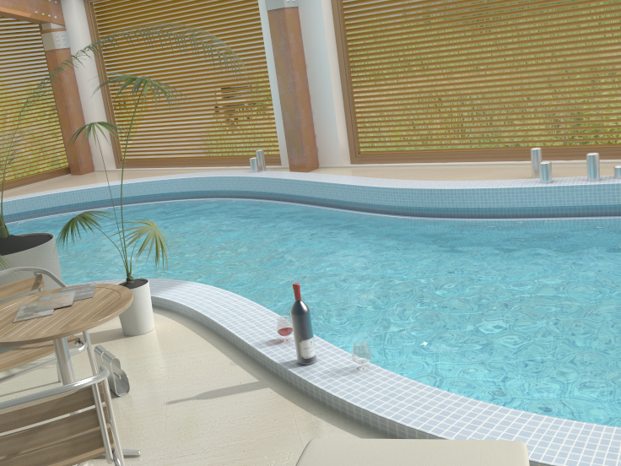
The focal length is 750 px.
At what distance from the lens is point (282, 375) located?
3.98 metres

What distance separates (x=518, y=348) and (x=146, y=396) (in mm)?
2229

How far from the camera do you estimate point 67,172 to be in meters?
13.5

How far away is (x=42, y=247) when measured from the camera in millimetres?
5005

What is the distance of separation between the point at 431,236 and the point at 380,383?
379 centimetres

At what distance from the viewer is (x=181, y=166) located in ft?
40.7

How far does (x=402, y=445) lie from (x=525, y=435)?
85 centimetres

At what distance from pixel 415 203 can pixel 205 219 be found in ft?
9.28

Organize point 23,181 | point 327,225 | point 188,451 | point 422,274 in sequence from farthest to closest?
point 23,181, point 327,225, point 422,274, point 188,451

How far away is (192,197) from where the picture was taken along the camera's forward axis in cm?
1093

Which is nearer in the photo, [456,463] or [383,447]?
[456,463]

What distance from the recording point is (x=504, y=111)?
16712 millimetres

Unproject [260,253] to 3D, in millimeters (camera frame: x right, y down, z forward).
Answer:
(-503, 207, 7484)

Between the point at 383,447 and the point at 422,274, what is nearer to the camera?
the point at 383,447

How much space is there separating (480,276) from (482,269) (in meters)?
0.17

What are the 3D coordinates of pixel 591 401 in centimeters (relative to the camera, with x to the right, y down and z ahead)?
(144, 86, 386)

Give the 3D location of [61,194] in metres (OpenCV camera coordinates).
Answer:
(-3.70, -0.57, 11.05)

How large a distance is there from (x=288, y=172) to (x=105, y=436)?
7513 mm

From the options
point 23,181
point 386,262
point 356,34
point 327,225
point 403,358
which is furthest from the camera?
point 23,181

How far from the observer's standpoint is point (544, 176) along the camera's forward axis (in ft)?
23.9

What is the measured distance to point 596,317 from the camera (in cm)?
488

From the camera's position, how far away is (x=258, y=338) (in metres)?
4.39
